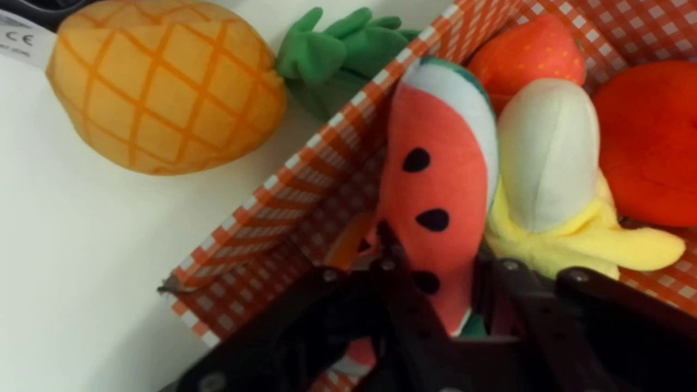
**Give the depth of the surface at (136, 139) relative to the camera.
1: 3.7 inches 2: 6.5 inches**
2

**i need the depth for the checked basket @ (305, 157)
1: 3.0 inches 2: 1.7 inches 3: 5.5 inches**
3

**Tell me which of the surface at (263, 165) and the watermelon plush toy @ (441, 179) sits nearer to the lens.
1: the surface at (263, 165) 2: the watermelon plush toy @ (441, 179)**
2

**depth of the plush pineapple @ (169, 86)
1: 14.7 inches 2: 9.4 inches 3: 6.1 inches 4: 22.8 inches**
3

